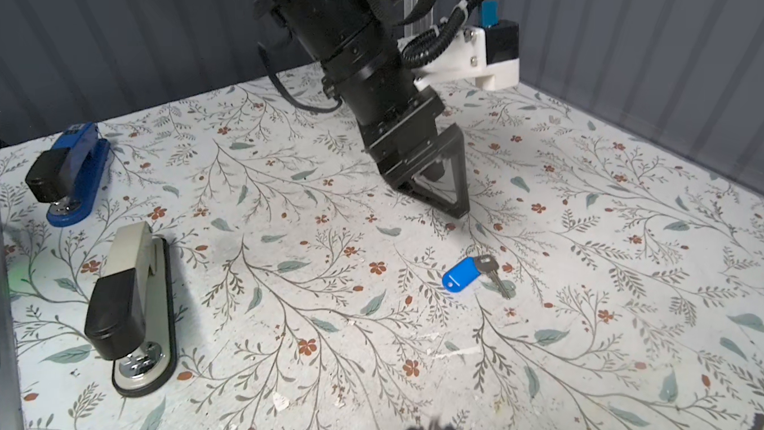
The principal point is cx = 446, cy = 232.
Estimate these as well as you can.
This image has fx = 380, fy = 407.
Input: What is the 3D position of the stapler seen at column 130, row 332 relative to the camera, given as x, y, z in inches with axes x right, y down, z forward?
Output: (-8.2, 2.6, 10.4)
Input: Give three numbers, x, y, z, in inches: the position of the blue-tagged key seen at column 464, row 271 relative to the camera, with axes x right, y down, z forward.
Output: (1.3, 1.5, 14.6)
